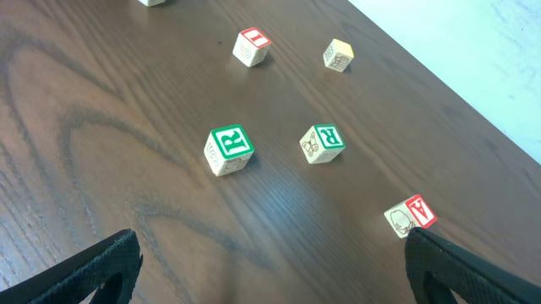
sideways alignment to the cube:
0.138 m to the right
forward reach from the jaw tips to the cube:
0.142 m
